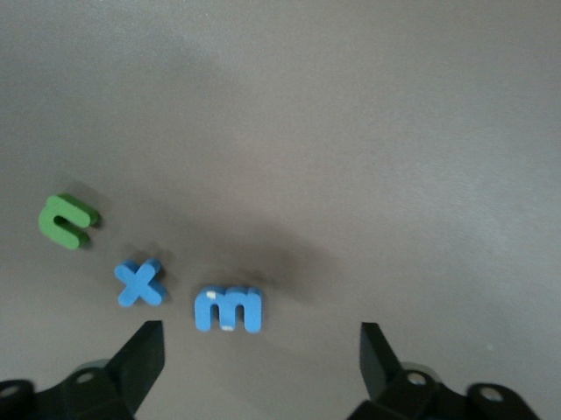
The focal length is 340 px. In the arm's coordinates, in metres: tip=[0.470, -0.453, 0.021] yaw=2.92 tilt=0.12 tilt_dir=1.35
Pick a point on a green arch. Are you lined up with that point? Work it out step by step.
Green arch: at (66, 220)
Spot straight below the gripper: (264, 319)
Offset right in the image ≈ -0.106 m
Offset up in the image ≈ 0.056 m
Image right, in the arm's axes = (cos(yaw), sin(yaw)) = (cos(2.92), sin(2.92)) = (-0.976, 0.220)
Image up, in the arm's axes = (-sin(yaw), cos(yaw)) = (-0.220, -0.976)
Move = offset right × image right + offset up × image up = -0.106 × (-0.976, 0.220) + 0.056 × (-0.220, -0.976) = (0.091, -0.078) m
Goal = tip + move = (0.470, -0.453) + (0.091, -0.078) = (0.561, -0.531) m
Length of the move = √(0.091² + (-0.078)²) = 0.120 m
Lined up (within 0.02 m)? 0.120 ≥ 0.02, so no
